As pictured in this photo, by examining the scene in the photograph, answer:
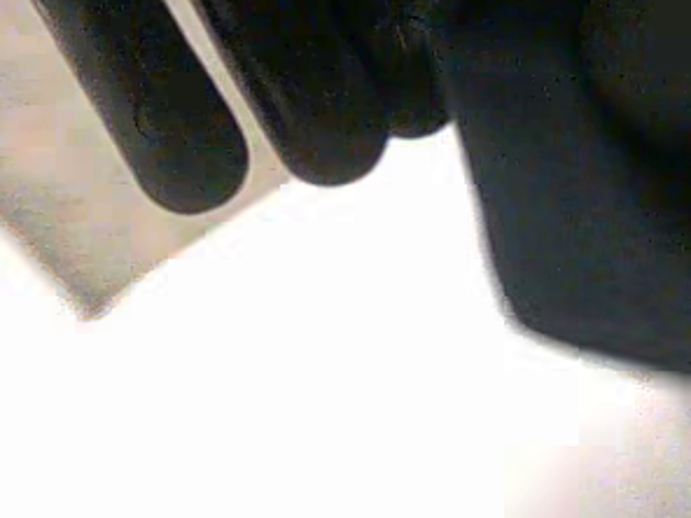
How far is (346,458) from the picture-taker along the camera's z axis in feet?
1.291

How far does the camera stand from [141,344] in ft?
2.065

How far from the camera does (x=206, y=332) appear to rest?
0.580 m

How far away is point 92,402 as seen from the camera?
602 mm

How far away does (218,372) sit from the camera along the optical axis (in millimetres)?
530

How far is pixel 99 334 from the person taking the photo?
0.693 m

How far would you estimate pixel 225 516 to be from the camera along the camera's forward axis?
418 mm

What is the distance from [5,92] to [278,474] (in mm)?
394

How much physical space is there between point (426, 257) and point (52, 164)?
1.125 ft

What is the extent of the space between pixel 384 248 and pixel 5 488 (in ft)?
0.859

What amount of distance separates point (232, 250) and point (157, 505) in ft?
0.785

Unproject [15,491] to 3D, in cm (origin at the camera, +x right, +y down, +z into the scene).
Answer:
(-18.9, 13.3, 55.7)

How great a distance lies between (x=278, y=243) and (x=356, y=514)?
0.283 metres

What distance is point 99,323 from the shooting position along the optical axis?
0.716 metres

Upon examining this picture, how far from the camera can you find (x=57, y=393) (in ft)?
2.120

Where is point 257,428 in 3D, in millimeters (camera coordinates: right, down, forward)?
(-41, 81, 457)

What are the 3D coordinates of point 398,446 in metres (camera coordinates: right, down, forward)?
(0.022, 0.075, 0.376)

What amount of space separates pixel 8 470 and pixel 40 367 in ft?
0.308
